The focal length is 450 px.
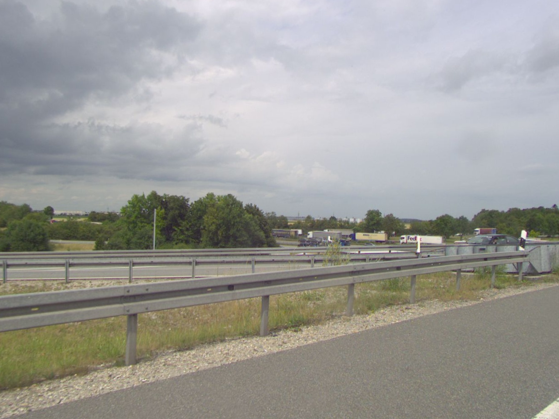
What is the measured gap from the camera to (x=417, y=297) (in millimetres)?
8986

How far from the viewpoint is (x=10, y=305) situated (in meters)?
10.2

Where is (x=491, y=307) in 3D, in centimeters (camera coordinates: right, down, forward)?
(372, 167, 825)

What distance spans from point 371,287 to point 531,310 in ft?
14.2

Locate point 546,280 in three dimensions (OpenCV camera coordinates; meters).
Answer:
(7.50, 1.93, 13.37)

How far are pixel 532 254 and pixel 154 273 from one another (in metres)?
12.3

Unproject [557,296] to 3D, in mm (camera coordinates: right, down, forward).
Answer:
(5748, 1744, 9847)

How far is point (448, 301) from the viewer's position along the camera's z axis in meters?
9.08

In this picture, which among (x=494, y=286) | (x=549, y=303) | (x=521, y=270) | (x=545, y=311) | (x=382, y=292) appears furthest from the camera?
(x=521, y=270)

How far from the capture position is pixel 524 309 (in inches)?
321

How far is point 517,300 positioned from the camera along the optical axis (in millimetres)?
9058

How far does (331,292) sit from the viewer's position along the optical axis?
35.4 feet

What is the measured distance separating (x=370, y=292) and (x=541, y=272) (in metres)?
6.80

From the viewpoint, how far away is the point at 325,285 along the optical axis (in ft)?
22.5

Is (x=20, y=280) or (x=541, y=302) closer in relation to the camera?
(x=541, y=302)

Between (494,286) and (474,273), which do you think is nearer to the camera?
(494,286)

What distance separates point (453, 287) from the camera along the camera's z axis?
37.9 ft

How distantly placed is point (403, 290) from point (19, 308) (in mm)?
9001

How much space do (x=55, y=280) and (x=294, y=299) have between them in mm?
8906

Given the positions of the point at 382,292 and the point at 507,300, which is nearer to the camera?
the point at 507,300

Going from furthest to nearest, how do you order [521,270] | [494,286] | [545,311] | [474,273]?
[474,273], [521,270], [494,286], [545,311]

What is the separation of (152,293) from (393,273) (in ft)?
23.6

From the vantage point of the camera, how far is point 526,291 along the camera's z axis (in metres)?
10.7
